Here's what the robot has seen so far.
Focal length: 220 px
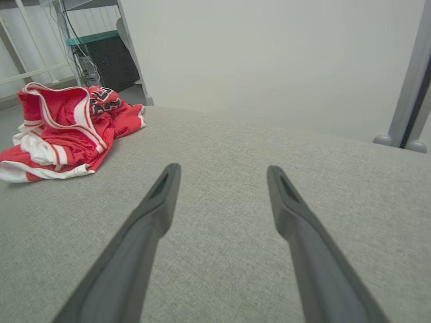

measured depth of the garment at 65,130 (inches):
13.7
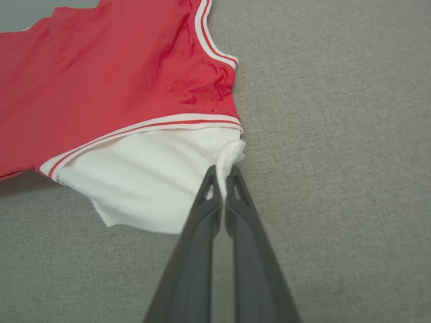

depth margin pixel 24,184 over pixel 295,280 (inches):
2.8
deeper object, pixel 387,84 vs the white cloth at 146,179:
pixel 387,84
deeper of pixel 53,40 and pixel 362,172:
pixel 53,40
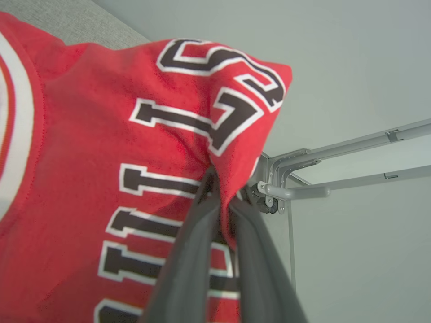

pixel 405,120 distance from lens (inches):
24.1
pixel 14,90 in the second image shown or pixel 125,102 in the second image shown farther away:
pixel 14,90 in the second image shown
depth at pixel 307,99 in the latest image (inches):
23.8
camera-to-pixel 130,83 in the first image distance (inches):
90.1
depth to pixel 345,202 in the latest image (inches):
26.5
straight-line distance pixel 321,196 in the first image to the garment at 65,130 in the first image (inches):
14.7
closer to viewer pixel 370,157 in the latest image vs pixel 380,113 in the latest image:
pixel 380,113 in the latest image
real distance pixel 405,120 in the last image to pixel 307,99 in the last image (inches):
12.2
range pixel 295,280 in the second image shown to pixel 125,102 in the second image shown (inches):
8.6
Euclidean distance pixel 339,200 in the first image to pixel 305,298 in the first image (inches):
6.9
